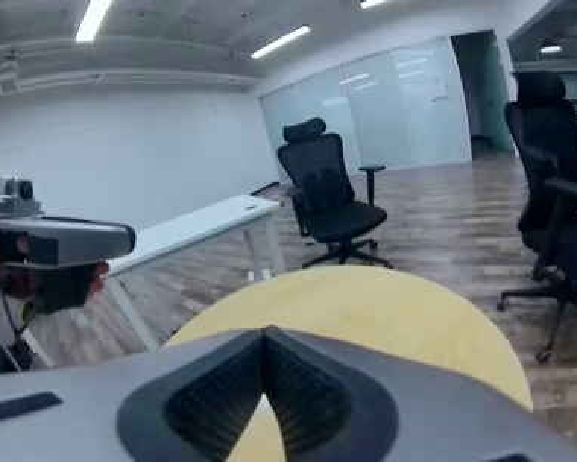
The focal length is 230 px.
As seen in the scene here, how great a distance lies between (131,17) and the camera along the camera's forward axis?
219.7cm

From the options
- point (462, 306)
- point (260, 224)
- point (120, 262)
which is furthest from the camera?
point (260, 224)

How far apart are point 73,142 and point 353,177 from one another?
197.24 inches

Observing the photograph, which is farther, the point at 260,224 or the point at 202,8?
the point at 202,8

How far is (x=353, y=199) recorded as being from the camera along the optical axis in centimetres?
181.6

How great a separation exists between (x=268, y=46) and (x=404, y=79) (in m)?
2.645

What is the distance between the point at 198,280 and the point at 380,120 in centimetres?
435.2

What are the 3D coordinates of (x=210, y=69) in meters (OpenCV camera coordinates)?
(-1.498, -3.237, 3.786)

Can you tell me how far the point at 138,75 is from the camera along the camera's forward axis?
8.988 feet

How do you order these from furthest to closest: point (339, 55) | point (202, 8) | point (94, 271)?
point (339, 55)
point (202, 8)
point (94, 271)

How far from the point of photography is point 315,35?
3928 millimetres

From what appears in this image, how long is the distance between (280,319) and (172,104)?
4.504m

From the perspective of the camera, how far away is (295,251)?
228.7 centimetres

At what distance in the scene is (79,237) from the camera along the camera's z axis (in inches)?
4.59

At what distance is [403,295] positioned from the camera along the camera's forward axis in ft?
1.346

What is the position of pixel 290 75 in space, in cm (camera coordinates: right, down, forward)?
(12.4, -349.9, 455.3)

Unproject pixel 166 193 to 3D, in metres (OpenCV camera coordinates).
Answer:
(-2.091, -0.629, 3.565)

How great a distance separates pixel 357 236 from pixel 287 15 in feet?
15.903

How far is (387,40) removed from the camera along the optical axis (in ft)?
11.282

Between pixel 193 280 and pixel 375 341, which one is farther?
pixel 193 280

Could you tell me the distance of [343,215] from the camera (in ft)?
5.306

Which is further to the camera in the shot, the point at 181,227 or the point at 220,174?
the point at 220,174

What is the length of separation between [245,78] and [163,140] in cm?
238.2
